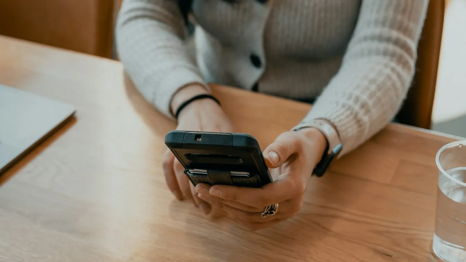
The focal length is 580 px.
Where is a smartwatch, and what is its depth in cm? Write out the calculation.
Pixel: (330, 143)
Endpoints: (318, 118), (329, 167)
Size in pixels = sqrt((329 - 318)**2 + (167 - 118)**2) = 50 px
Real size ~ 5.2 cm
Depth = focal length * real size / size in pixels = 580 * 5.2 / 50 = 60.3 cm
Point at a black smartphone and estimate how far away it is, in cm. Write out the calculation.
Pixel: (220, 157)
Endpoints: (165, 143), (269, 172)
Size in pixels = sqrt((269 - 165)**2 + (172 - 143)**2) = 108 px
Real size ~ 8.9 cm
Depth = focal length * real size / size in pixels = 580 * 8.9 / 108 = 47.8 cm
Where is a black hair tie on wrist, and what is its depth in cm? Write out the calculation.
Pixel: (193, 99)
Endpoints: (176, 110), (213, 95)
Size in pixels = sqrt((213 - 176)**2 + (110 - 95)**2) = 40 px
Real size ~ 4.5 cm
Depth = focal length * real size / size in pixels = 580 * 4.5 / 40 = 65.2 cm
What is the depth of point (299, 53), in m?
0.774
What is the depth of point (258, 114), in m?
0.676
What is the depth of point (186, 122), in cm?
63.6
